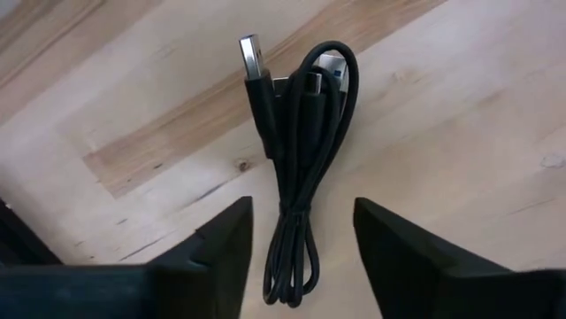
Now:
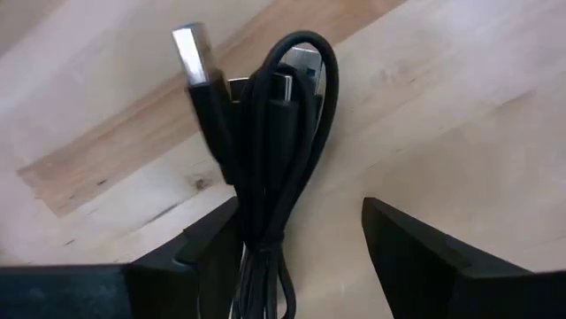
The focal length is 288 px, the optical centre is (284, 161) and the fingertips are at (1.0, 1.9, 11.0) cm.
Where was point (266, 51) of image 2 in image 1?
[304, 56]
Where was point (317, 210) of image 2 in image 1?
[339, 187]
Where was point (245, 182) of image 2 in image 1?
[283, 154]
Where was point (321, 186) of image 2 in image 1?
[343, 167]
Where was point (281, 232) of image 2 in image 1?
[309, 202]
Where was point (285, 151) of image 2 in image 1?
[315, 134]
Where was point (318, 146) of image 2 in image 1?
[342, 131]
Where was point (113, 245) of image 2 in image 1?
[162, 222]
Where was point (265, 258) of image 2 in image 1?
[296, 221]
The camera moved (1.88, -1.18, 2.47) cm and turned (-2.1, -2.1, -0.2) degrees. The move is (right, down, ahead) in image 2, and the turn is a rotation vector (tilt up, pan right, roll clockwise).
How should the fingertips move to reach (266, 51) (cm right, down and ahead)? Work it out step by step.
Match in image 1: (304, 56)
Lens distortion: small
Corrected for the turn = (304, 56) rotated by (2.1, 2.1, 0.2) degrees = (315, 44)
Disparity in x = 315 - 266 = 49 px
Pixels from centre = 315 - 284 = 31 px
Depth = (focal length × move right - pixels from centre × move ahead) / disparity = (288 × 1.88 - 31 × 2.47) / 49 = (541.44 - 76.57) / 49 = 464.87 / 49 = 9.5 cm
Right of the camera = (x - centre x) × depth / focal length = (266 - 284) × 9.5 / 288 = -0.6 cm
Down from the camera = (y - centre y) × depth / focal length = (51 - 161) × 9.5 / 288 = -3.6 cm
Offset = (right, down, depth) - fingertips = (-0.6, -3.6, 9.5) - (1.0, 1.9, 11.0) = (-1.6, -5.5, -1.5) cm
Would closing now pinch that exact spot? no
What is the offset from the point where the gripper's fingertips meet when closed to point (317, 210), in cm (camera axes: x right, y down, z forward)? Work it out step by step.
Match in image 1: (339, 187)
Lens distortion: small
Corrected for the turn = (339, 187) rotated by (2.1, 2.1, 0.2) degrees = (350, 177)
Disparity in x = 350 - 317 = 33 px
Pixels from centre = 350 - 284 = 66 px
Depth = (focal length × move right - pixels from centre × move ahead) / disparity = (288 × 1.88 - 66 × 2.47) / 33 = (541.44 - 163.02) / 33 = 378.42 / 33 = 11.5 cm
Right of the camera = (x - centre x) × depth / focal length = (317 - 284) × 11.5 / 288 = 1.3 cm
Down from the camera = (y - centre y) × depth / focal length = (210 - 161) × 11.5 / 288 = 2.0 cm
Offset = (right, down, depth) - fingertips = (1.3, 2.0, 11.5) - (1.0, 1.9, 11.0) = (0.3, 0.1, 0.5) cm
Would closing now pinch that exact spot? yes
